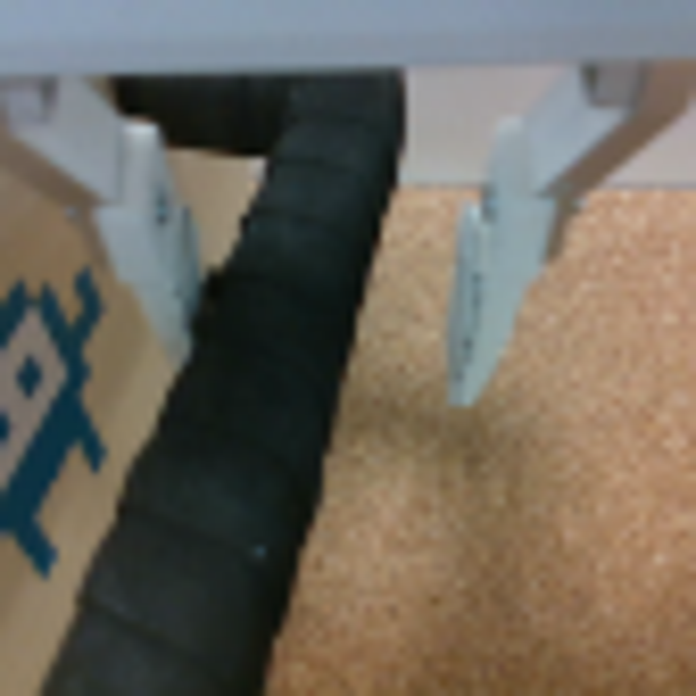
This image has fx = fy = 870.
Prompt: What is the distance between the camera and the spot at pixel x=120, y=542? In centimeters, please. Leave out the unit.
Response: 12.7

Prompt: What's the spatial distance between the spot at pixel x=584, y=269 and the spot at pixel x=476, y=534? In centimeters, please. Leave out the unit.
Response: 14.5

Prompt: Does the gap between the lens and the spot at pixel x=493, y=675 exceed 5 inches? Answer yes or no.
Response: Yes.

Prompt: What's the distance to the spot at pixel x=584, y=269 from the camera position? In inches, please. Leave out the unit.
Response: 15.4

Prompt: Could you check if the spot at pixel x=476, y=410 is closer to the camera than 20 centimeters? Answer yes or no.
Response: No.

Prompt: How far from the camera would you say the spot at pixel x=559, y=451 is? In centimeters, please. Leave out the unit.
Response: 32.6

